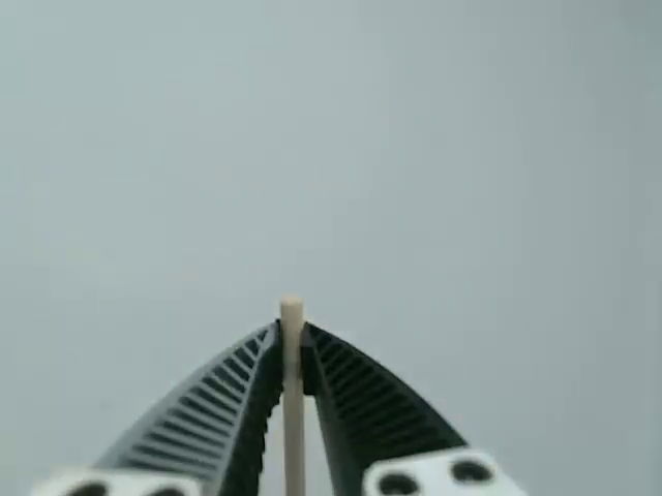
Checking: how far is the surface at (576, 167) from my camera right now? about 19.5 inches
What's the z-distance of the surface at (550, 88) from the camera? about 19.0 inches
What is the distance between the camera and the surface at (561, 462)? about 19.8 inches
